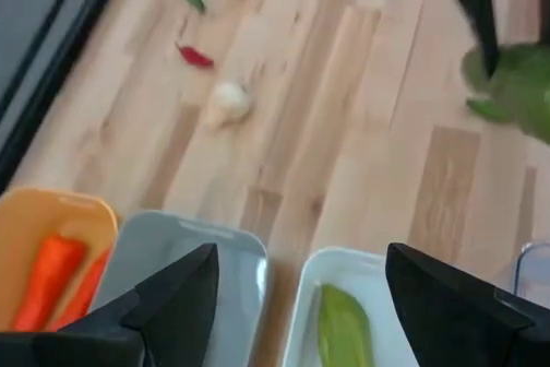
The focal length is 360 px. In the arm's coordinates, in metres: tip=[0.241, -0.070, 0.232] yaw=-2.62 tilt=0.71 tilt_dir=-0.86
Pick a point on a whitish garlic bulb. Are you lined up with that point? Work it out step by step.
Whitish garlic bulb: at (228, 108)
Spot straight below the gripper: (321, 304)
Gap right in the image ≈ -0.092 m
Gap up in the image ≈ 0.211 m
Image right, in the arm's axes = (cos(yaw), sin(yaw)) = (cos(-2.62), sin(-2.62)) = (-0.867, -0.498)
Image up, in the arm's axes = (-sin(yaw), cos(yaw)) = (0.498, -0.867)
Move = gap right · image right + gap up · image up = -0.092 · (-0.867, -0.498) + 0.211 · (0.498, -0.867) = (0.185, -0.137) m
Target = tip + move = (0.241, -0.070) + (0.185, -0.137) = (0.426, -0.207) m
Length of the move = √(0.185² + (-0.137)²) = 0.230 m
Lined up (within 0.02 m)? 0.230 ≥ 0.02, so no
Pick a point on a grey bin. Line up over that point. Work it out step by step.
Grey bin: at (158, 236)
Spot straight below the gripper: (321, 304)
Gap right in the image ≈ -0.157 m
Gap up in the image ≈ 0.067 m
Image right, in the arm's axes = (cos(yaw), sin(yaw)) = (cos(-2.62), sin(-2.62)) = (-0.867, -0.498)
Image up, in the arm's axes = (-sin(yaw), cos(yaw)) = (0.498, -0.867)
Move = gap right · image right + gap up · image up = -0.157 · (-0.867, -0.498) + 0.067 · (0.498, -0.867) = (0.169, 0.020) m
Target = tip + move = (0.241, -0.070) + (0.169, 0.020) = (0.410, -0.050) m
Length of the move = √(0.169² + 0.020²) = 0.170 m
Already lined up (within 0.02 m)? 0.170 ≥ 0.02, so no
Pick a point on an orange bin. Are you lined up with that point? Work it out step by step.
Orange bin: at (34, 213)
Spot straight below the gripper: (321, 304)
Gap right in the image ≈ -0.299 m
Gap up in the image ≈ 0.097 m
Image right, in the arm's axes = (cos(yaw), sin(yaw)) = (cos(-2.62), sin(-2.62)) = (-0.867, -0.498)
Image up, in the arm's axes = (-sin(yaw), cos(yaw)) = (0.498, -0.867)
Move = gap right · image right + gap up · image up = -0.299 · (-0.867, -0.498) + 0.097 · (0.498, -0.867) = (0.308, 0.065) m
Target = tip + move = (0.241, -0.070) + (0.308, 0.065) = (0.549, -0.005) m
Length of the move = √(0.308² + 0.065²) = 0.315 m
Lined up (within 0.02 m)? 0.315 ≥ 0.02, so no
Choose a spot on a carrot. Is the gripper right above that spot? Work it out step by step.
Carrot: at (61, 251)
Spot straight below the gripper: (321, 304)
Gap right in the image ≈ -0.271 m
Gap up in the image ≈ 0.058 m
Image right, in the arm's axes = (cos(yaw), sin(yaw)) = (cos(-2.62), sin(-2.62)) = (-0.867, -0.498)
Image up, in the arm's axes = (-sin(yaw), cos(yaw)) = (0.498, -0.867)
Move = gap right · image right + gap up · image up = -0.271 · (-0.867, -0.498) + 0.058 · (0.498, -0.867) = (0.264, 0.085) m
Target = tip + move = (0.241, -0.070) + (0.264, 0.085) = (0.505, 0.015) m
Length of the move = √(0.264² + 0.085²) = 0.277 m
Lined up (within 0.02 m)? 0.277 ≥ 0.02, so no
